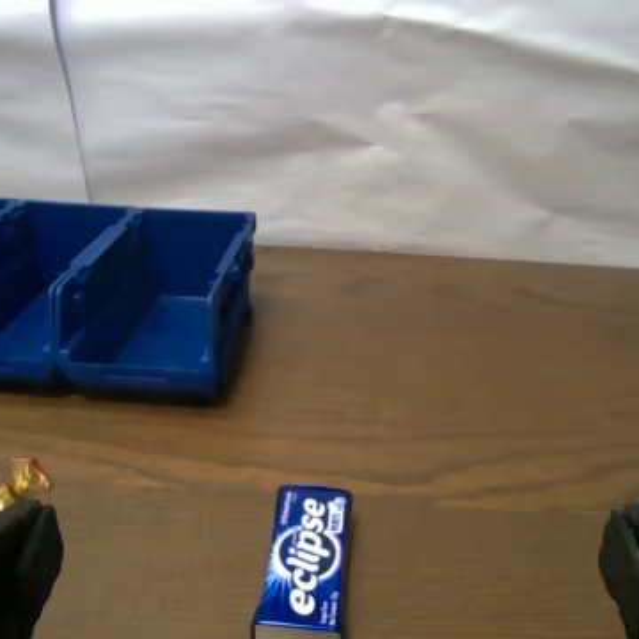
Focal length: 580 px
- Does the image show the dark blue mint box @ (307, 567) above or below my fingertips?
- Below.
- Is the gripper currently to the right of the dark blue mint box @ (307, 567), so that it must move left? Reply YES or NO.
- YES
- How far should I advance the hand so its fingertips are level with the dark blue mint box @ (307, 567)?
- Approx. 4.0in.
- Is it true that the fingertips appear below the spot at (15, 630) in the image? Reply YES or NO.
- NO.
